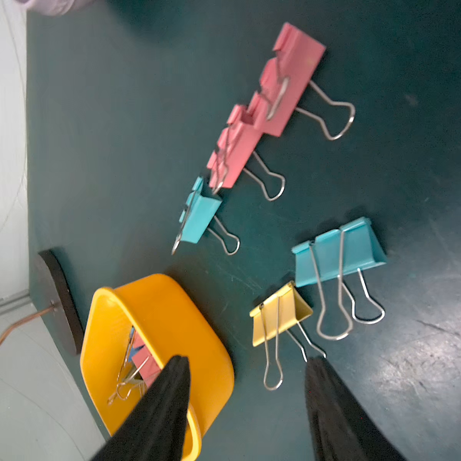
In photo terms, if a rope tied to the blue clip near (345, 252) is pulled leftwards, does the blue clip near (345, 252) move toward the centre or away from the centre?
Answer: Toward the centre.
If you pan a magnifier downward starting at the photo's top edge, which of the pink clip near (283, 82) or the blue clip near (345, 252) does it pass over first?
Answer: The pink clip.
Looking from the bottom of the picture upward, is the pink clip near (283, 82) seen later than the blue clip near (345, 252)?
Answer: Yes.
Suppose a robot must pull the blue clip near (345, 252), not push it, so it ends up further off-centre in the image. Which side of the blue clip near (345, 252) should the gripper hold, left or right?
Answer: Right.
